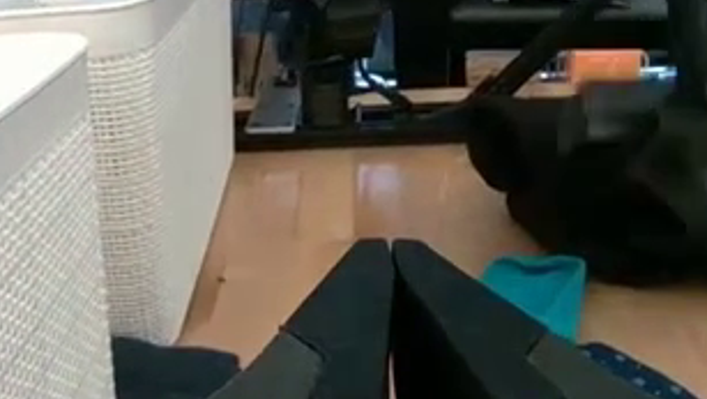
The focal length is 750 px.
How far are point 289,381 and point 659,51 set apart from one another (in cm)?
106.6

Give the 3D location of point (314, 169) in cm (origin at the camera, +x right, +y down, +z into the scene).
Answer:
(-4.0, -3.0, 73.1)

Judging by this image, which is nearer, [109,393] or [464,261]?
[109,393]

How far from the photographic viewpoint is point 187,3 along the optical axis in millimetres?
452

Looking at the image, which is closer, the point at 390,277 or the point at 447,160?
the point at 390,277

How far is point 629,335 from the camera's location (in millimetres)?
478

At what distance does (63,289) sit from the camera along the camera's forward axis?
0.894ft

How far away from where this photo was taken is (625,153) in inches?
14.21

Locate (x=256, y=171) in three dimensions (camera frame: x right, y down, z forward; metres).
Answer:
(-0.096, -0.028, 0.729)

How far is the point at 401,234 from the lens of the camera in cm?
60.6

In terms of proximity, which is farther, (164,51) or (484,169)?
(484,169)

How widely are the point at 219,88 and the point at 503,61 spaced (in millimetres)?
590

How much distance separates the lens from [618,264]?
1.712 ft

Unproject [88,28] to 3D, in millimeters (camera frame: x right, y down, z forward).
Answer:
(-128, -82, 346)

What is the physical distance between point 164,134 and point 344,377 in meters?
0.366

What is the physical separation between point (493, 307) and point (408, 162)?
2.156 feet

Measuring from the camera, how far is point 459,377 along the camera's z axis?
0.072 meters

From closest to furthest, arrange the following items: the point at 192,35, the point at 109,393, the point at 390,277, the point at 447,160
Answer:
the point at 390,277 < the point at 109,393 < the point at 192,35 < the point at 447,160

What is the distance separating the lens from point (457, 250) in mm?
580

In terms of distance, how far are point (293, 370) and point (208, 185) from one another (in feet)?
1.677

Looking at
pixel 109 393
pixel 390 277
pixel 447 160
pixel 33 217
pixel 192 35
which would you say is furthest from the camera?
pixel 447 160

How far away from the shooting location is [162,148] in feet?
1.341

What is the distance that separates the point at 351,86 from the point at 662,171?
43.5cm
